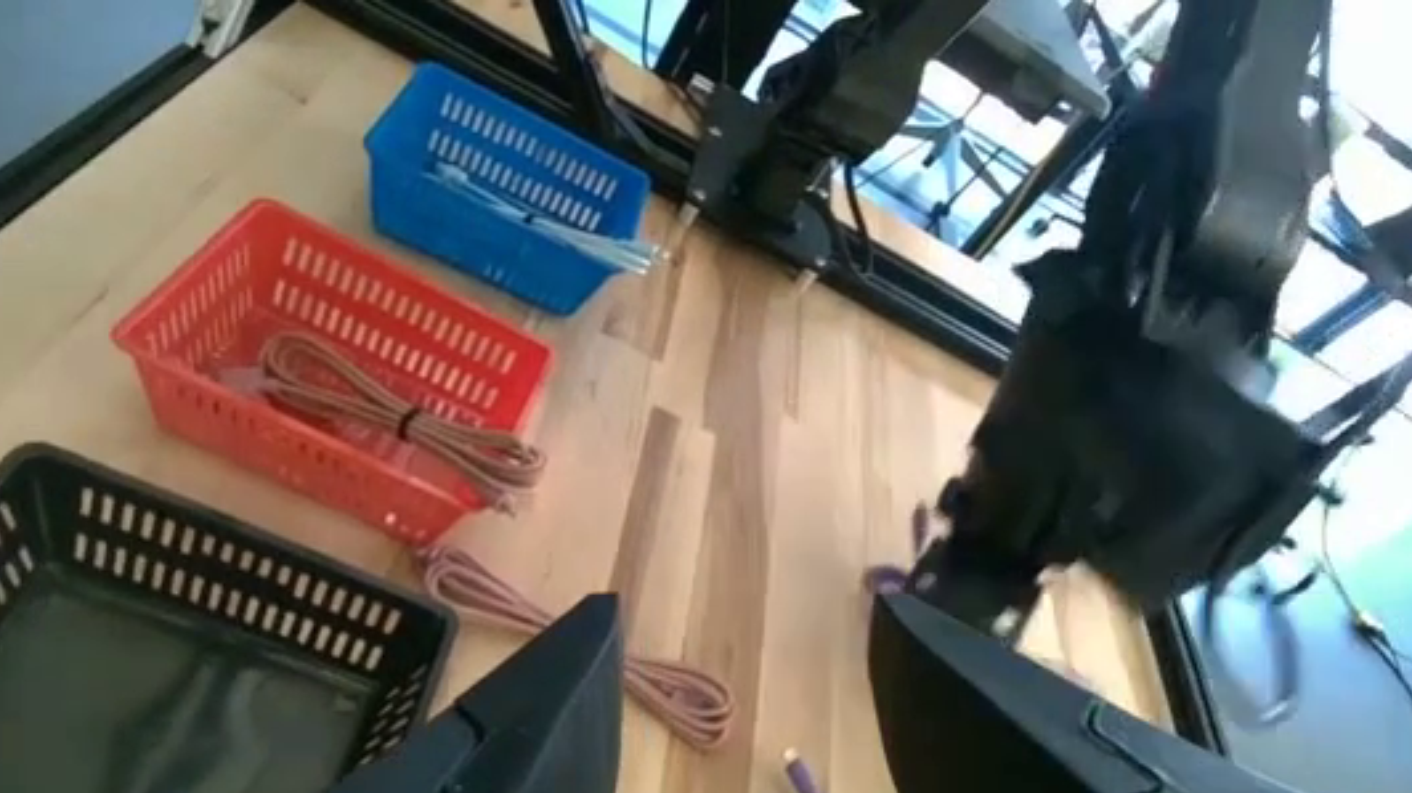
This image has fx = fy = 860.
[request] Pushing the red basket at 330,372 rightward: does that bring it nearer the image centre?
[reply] yes
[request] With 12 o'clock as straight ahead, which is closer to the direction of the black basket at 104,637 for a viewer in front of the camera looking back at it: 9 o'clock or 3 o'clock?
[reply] 3 o'clock
